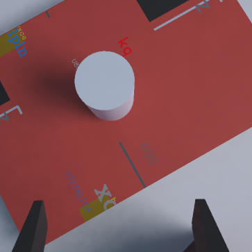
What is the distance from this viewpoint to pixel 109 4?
0.243m

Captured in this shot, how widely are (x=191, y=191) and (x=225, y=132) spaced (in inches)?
1.89

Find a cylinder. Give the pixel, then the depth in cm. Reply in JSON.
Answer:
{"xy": [105, 84], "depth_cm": 18.1}

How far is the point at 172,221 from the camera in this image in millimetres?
253

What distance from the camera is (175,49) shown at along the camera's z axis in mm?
241

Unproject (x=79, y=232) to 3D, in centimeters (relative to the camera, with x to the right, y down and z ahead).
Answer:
(-3.1, 7.2, 25.4)

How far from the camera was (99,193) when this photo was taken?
234 mm

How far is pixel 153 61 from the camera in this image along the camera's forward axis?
9.45 inches

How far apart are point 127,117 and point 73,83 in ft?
0.135

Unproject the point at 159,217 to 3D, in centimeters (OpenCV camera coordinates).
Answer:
(2.2, 6.2, 25.4)

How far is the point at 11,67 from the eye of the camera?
24.1 centimetres

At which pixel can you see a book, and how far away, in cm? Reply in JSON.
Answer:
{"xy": [170, 112], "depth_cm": 23.7}

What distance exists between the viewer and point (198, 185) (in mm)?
255

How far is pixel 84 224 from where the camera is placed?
254 millimetres

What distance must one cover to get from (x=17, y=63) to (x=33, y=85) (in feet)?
0.060
